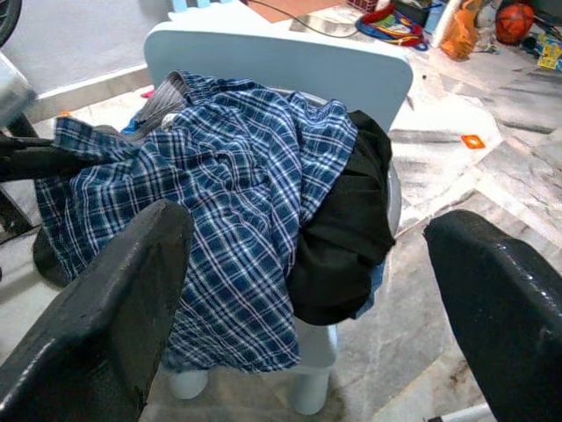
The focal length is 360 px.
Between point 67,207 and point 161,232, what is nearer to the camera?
point 161,232

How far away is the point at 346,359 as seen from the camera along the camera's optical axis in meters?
0.816

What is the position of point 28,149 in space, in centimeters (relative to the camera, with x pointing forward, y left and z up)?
(27.9, 19.7, 4.7)

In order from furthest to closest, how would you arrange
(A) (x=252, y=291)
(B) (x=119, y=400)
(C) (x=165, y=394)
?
(C) (x=165, y=394) > (A) (x=252, y=291) > (B) (x=119, y=400)

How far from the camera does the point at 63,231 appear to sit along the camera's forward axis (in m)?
0.301

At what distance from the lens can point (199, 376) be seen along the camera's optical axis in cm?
71.5

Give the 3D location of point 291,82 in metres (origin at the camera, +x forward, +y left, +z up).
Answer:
(0.485, -0.016, 0.172)

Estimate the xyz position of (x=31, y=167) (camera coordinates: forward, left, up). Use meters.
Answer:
(0.278, 0.195, 0.032)

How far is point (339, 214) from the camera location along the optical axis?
282mm

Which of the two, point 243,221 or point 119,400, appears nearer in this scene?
point 119,400

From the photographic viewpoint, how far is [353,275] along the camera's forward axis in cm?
27.1

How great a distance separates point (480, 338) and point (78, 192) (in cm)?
29.4

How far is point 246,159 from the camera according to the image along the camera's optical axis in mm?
325

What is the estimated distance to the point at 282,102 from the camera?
36.8cm

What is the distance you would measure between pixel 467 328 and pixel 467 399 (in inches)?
34.73

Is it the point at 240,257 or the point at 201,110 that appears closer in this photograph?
the point at 240,257

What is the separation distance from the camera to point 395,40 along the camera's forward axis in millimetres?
1708

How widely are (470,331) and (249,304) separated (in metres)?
0.196

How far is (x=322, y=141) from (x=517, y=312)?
26.3 cm

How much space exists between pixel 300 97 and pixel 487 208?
972 millimetres

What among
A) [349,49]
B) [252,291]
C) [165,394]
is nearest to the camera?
[252,291]

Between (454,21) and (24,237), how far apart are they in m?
1.861

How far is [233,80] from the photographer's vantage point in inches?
16.97
